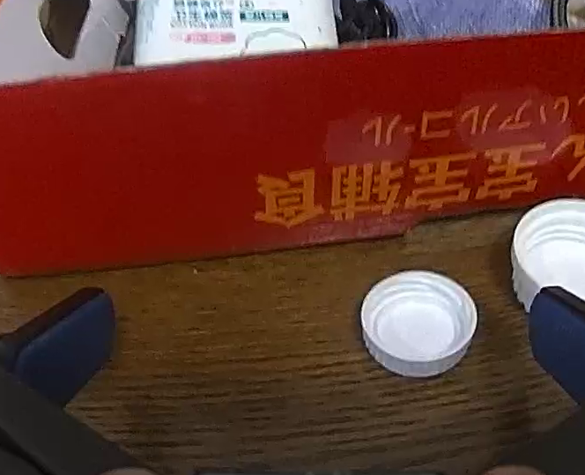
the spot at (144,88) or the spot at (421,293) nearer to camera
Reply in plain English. The spot at (144,88).
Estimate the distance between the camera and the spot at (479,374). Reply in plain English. Roughly 168 millimeters.
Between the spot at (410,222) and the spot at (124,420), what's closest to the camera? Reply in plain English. The spot at (124,420) is closer.
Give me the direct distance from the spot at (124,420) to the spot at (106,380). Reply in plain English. ~14 millimeters
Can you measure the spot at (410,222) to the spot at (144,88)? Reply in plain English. It's about 91 millimeters.
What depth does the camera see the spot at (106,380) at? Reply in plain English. I'd estimate 174 millimeters.
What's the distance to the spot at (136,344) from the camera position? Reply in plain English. I'd say 182 millimeters.
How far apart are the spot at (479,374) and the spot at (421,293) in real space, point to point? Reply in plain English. I get 27 millimeters.
